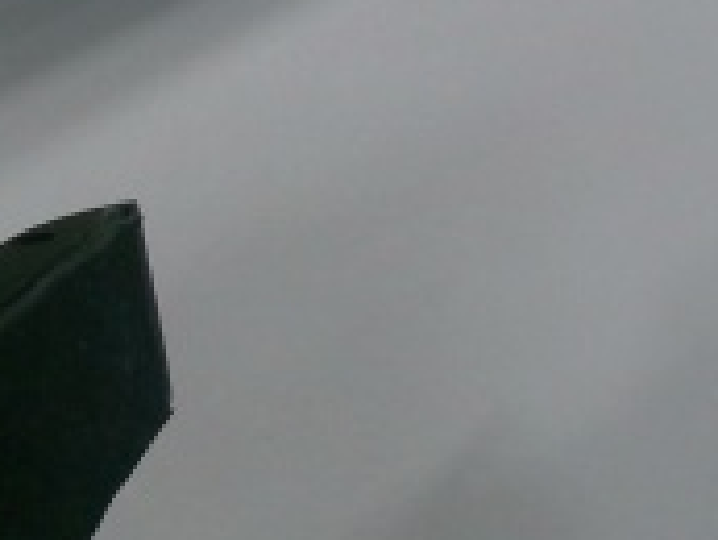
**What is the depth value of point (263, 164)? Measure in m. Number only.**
0.18

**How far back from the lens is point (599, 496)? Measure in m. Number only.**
0.14

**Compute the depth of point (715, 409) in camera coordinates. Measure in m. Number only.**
0.15

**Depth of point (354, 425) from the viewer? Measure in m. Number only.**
0.15

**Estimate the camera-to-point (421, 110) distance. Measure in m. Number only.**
0.19

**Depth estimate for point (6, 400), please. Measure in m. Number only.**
0.08

